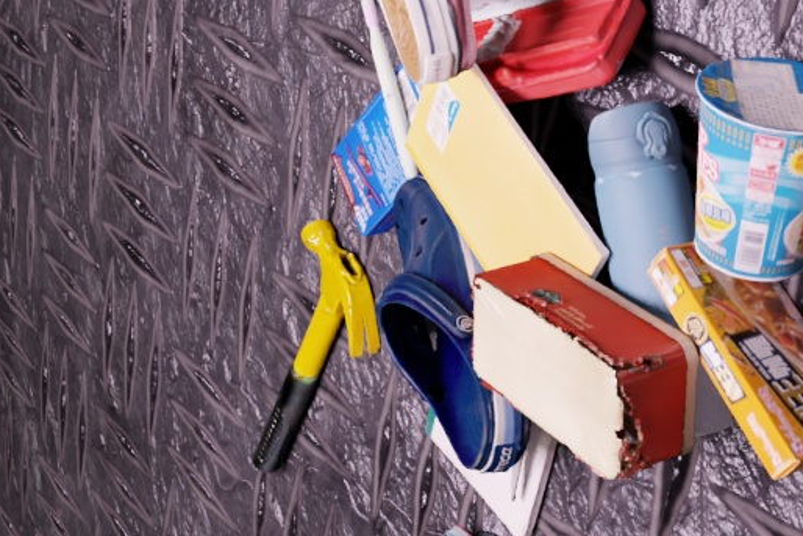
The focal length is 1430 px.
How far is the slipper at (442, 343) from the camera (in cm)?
109.4
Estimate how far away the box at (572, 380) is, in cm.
91.7
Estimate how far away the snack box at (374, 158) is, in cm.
121.0
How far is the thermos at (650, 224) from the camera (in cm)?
94.5
